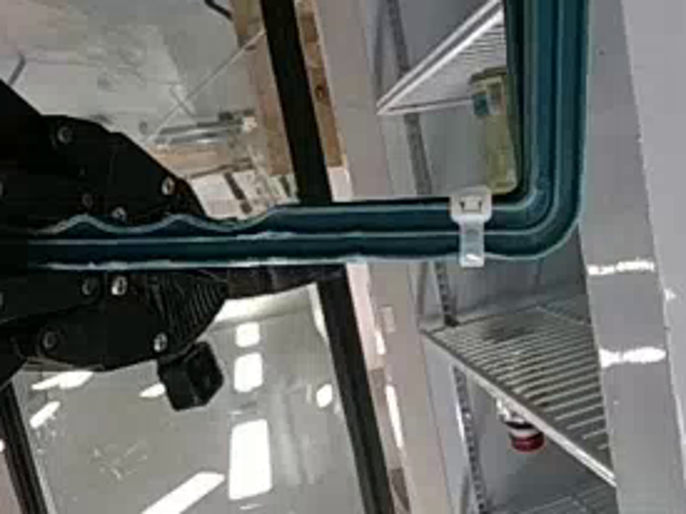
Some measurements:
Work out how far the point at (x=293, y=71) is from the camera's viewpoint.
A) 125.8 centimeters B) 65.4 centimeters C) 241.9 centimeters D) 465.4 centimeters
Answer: B
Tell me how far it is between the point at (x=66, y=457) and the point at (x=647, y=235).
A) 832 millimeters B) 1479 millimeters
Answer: A
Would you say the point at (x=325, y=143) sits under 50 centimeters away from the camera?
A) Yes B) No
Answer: B
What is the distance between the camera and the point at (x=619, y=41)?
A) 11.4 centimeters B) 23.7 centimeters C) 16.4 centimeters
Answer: C
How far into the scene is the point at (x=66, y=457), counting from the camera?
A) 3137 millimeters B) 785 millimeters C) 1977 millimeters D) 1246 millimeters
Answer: B
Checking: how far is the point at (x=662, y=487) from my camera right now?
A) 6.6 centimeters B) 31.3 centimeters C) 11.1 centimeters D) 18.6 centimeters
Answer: D
